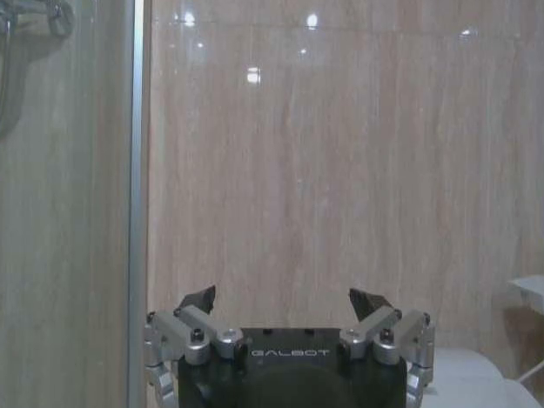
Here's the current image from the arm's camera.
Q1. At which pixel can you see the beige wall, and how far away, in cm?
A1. (322,170), 74.0 cm

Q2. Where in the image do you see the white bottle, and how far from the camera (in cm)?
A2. not in the image

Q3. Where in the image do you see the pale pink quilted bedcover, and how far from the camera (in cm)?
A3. not in this picture

